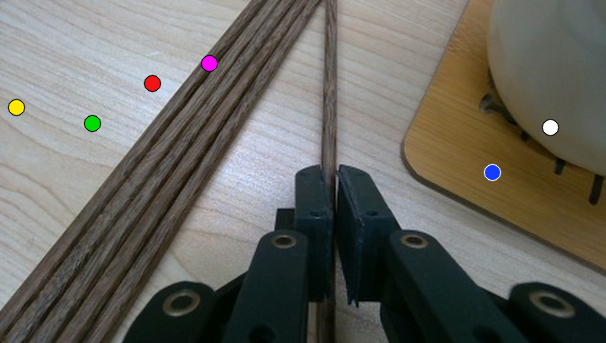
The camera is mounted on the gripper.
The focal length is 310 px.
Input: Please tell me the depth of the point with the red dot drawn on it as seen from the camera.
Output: approx. 5.1 in
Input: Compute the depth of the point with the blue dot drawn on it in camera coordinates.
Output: approx. 4.7 in
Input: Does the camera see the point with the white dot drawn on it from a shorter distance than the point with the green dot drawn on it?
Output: yes
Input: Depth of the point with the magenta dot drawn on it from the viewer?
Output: approx. 5.1 in
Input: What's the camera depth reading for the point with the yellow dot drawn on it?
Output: approx. 4.9 in
